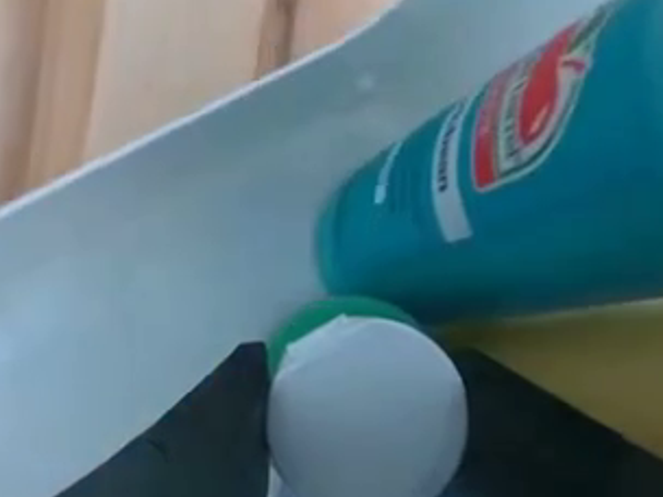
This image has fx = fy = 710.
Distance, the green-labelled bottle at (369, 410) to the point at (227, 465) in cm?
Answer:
2.6 cm
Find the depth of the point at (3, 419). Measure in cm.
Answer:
16.2 cm
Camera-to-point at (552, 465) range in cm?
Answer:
7.0 cm
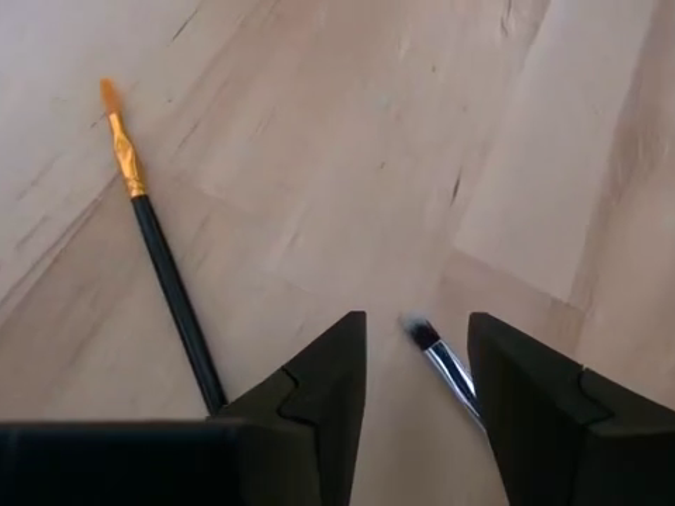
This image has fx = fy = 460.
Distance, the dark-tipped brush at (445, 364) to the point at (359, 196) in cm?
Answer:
5.4 cm
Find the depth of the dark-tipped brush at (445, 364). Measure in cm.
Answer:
12.0 cm
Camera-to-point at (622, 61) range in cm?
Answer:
16.7 cm
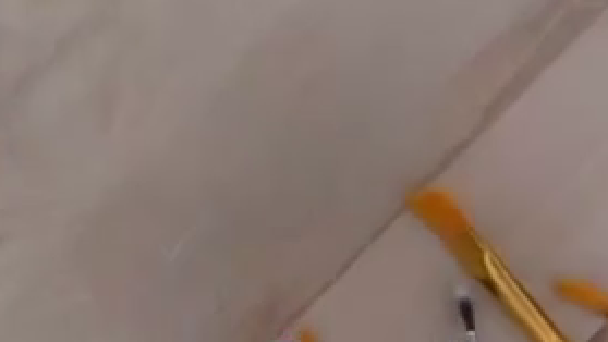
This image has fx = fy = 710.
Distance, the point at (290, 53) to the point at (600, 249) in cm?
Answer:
7.1 cm
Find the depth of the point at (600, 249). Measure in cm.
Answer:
13.8 cm
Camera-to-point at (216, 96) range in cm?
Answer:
13.4 cm
